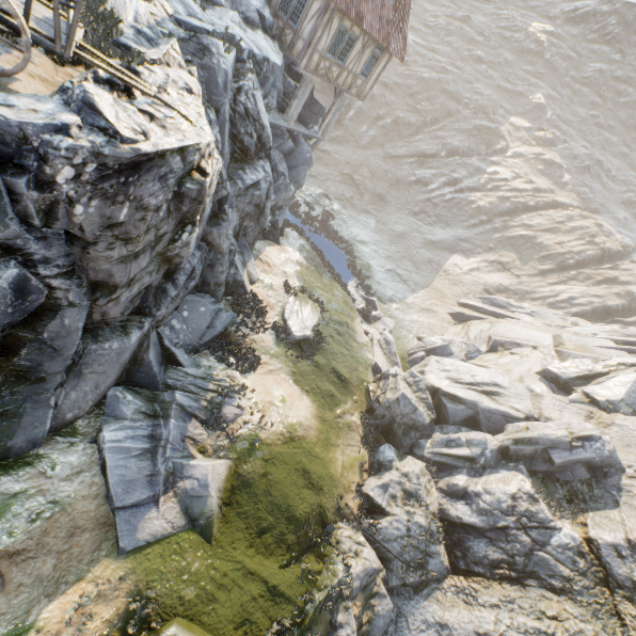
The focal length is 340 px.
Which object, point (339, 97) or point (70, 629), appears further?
point (339, 97)

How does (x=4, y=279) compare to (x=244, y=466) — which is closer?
(x=4, y=279)

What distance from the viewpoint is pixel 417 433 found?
1639 centimetres

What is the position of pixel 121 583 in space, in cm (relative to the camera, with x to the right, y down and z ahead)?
(-434, 586, 760)

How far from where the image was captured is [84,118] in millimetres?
5100

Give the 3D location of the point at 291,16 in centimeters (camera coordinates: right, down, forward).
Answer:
(-130, -1515, 1731)

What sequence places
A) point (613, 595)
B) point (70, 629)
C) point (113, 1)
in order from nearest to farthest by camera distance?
point (70, 629) < point (113, 1) < point (613, 595)

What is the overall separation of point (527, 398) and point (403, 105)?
141 ft

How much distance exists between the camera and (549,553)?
1169 cm

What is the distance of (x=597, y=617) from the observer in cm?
1020

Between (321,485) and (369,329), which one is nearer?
(321,485)

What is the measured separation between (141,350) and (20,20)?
690cm

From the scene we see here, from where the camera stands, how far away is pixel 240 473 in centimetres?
1045

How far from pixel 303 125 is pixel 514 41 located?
253 feet

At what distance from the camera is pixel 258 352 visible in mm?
14707

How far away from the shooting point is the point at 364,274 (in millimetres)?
28616

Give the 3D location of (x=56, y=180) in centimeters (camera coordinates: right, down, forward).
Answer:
(-364, -190, 485)

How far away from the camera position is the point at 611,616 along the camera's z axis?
33.5 ft

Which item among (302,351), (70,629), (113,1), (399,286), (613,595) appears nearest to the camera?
(70,629)

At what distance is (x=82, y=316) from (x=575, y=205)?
195ft

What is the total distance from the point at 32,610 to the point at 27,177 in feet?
25.3

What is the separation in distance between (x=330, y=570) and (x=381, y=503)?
3502 mm

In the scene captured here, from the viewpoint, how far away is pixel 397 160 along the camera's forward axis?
41020mm
